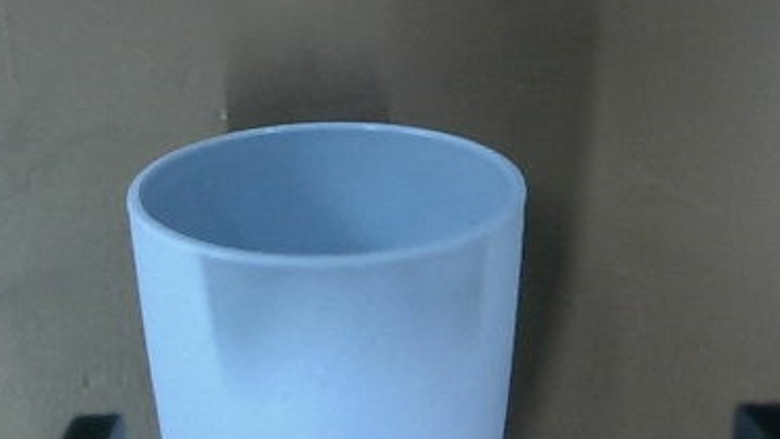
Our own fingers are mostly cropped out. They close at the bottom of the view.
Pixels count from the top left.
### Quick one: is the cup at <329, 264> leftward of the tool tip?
yes

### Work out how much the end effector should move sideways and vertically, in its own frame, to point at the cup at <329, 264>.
left 1.5 cm, then up 2.5 cm

